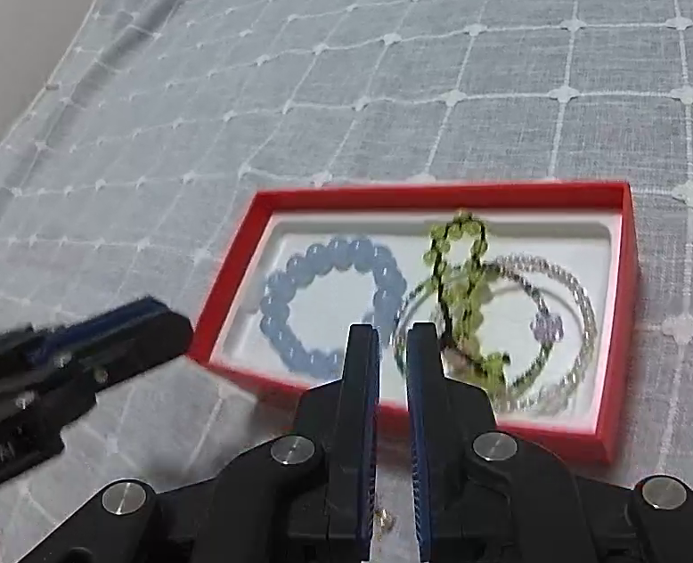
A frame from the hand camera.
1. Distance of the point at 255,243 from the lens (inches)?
11 in.
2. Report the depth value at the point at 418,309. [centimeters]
22 cm.
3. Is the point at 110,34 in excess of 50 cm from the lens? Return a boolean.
True
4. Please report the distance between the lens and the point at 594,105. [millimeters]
274 mm.
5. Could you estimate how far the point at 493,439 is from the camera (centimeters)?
8 cm.
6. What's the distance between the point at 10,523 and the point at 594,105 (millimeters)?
479 mm.
